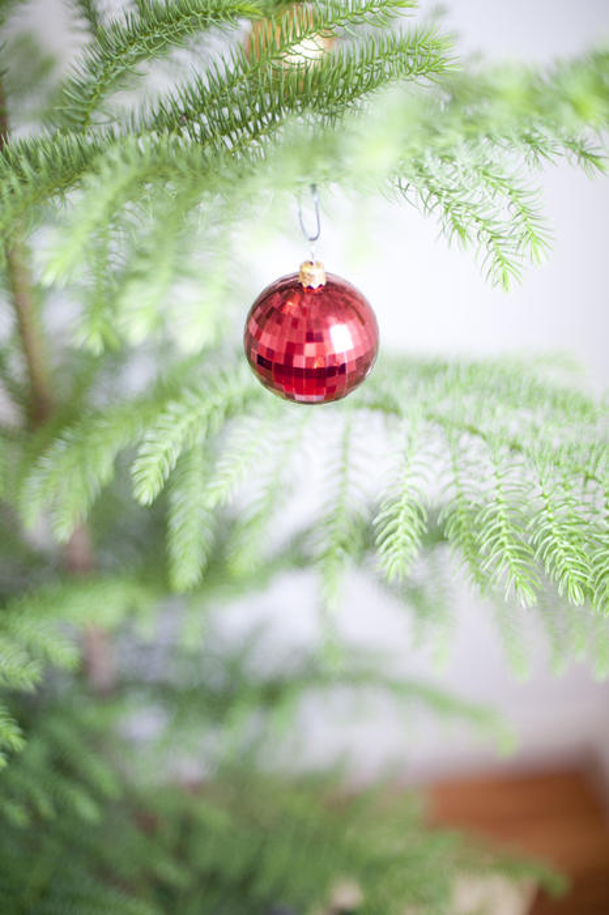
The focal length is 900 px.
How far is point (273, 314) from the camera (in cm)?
40.3
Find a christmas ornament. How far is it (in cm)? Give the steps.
Position in the image: (311, 335)
Opposite edges: (314, 403), (316, 201)
Apparent span = √((316 − 314)² + (403 − 201)²) = 202 px
Actual span ≈ 9.0 cm
Distance from the camera = focal length × actual span ÷ apparent span = 900 × 9.0 ÷ 202 = 40.1 cm
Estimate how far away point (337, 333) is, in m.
0.397
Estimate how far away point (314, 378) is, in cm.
40.2
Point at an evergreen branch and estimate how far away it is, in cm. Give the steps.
Position in the image: (296, 89)
Opposite edges: (149, 126), (447, 45)
Apparent span = √((447 − 149)² + (126 − 45)²) = 309 px
Actual span ≈ 13.7 cm
Distance from the camera = focal length × actual span ÷ apparent span = 900 × 13.7 ÷ 309 = 39.9 cm
